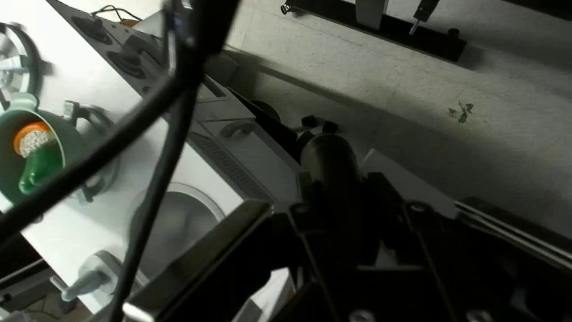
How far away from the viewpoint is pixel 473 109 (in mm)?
1127

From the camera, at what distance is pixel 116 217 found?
17.71 inches

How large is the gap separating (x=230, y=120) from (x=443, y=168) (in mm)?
882

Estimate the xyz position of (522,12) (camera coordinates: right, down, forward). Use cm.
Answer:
(76.8, -48.2, 106.3)

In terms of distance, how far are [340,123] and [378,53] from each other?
0.913 feet

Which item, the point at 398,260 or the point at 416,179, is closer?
the point at 398,260

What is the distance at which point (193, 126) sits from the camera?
454mm

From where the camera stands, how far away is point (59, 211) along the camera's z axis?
47.0 cm

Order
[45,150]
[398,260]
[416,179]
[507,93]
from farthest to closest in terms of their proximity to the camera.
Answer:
[507,93]
[416,179]
[45,150]
[398,260]

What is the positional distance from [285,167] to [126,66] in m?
0.320

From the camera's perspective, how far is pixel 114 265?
0.445 metres

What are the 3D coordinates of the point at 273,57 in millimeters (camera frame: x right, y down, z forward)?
(-45, -397, 1255)

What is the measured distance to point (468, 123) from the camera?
3.729 ft

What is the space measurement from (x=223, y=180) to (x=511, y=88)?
3.647 ft

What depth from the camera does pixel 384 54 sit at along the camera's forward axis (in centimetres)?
117.2

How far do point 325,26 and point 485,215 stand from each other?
1207 mm

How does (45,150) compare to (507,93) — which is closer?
(45,150)

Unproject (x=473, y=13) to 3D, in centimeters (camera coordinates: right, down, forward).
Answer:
(62.6, -49.4, 109.5)

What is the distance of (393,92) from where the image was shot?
1179 mm

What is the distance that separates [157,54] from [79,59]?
12.6 centimetres

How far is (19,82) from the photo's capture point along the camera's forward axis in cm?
44.7

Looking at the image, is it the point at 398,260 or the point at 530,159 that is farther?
the point at 530,159

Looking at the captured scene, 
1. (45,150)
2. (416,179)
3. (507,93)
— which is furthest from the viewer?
(507,93)
